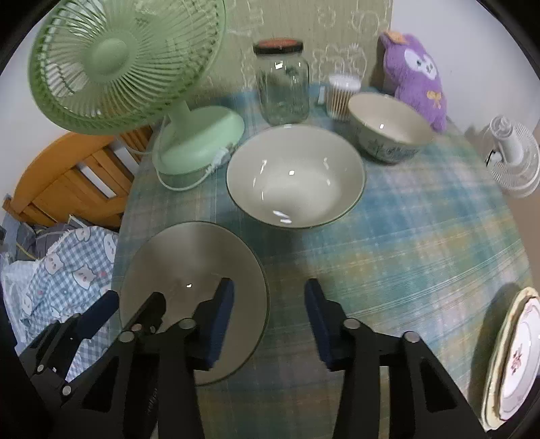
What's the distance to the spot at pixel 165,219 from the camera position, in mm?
255mm
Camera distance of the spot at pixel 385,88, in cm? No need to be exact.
35cm
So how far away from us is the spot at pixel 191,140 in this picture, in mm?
292mm
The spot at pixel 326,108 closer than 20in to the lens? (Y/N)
Y
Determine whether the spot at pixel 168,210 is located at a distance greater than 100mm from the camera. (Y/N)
Y
